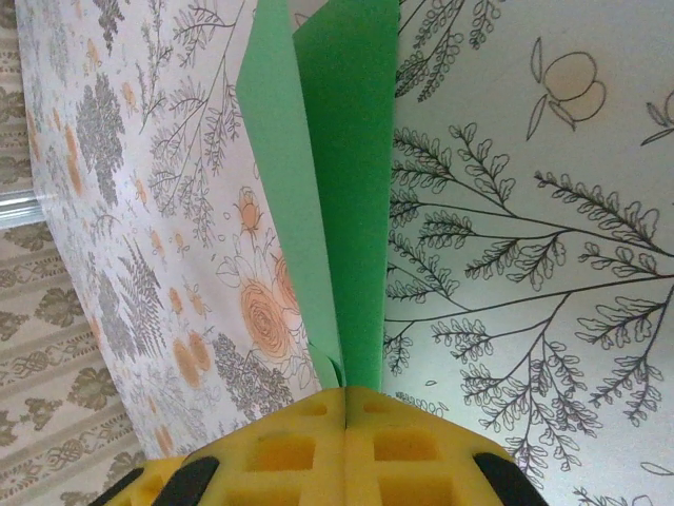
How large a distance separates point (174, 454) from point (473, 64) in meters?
0.477

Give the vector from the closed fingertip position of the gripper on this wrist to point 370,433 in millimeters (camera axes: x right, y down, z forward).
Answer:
(4, -5, -23)

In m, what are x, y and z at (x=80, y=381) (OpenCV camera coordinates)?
(-0.401, 0.198, 0.628)

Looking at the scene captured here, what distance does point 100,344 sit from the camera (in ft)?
1.895

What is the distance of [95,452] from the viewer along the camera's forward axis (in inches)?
23.65

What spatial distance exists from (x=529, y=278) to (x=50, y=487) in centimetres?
71.5

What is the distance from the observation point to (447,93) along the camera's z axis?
10.0 cm

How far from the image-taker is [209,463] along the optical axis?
62 millimetres

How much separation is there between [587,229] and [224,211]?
15.7 centimetres

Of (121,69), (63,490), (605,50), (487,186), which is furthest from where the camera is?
(63,490)

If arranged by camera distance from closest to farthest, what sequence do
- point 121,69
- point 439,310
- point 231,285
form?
point 439,310 → point 231,285 → point 121,69

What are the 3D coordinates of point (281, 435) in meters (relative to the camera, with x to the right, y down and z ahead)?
(-0.010, 0.032, 0.071)

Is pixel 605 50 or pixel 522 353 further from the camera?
pixel 522 353

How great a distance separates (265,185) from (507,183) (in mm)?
89

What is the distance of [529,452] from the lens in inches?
4.39

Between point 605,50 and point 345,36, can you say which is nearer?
point 605,50

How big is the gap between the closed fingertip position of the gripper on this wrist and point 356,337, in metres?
0.043

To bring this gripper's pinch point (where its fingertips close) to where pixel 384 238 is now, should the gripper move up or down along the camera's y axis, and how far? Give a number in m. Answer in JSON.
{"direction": "up", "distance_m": 0.040}

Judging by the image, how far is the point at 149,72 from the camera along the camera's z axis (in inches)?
8.57

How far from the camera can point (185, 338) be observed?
0.968 feet

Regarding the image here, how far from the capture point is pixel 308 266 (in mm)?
132

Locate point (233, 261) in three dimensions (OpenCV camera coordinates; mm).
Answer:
(-54, 5, 207)

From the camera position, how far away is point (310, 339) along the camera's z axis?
6.16 inches

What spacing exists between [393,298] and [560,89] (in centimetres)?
7.5

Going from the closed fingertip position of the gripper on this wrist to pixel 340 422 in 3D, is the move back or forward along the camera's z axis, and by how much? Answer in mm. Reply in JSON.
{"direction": "back", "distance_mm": 20}

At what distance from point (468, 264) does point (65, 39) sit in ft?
1.144

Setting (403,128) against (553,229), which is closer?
(553,229)
